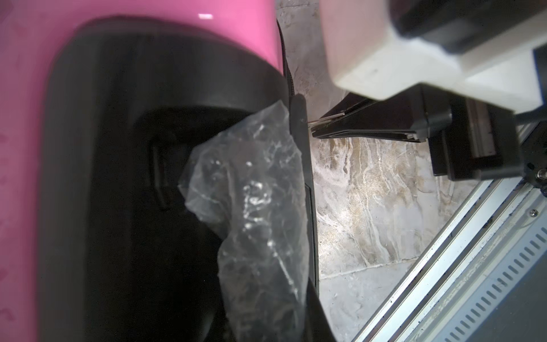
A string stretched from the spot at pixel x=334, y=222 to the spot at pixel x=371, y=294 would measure 0.117 meters.
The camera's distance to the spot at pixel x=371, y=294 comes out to 0.287 meters.
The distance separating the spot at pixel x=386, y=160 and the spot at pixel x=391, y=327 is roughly 0.236 meters.
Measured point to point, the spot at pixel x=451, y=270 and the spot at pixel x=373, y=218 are 0.137 meters apart.
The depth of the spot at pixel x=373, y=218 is 0.277 meters.
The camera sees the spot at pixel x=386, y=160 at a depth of 0.270 meters.
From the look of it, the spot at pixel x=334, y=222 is 0.279 meters from the camera.
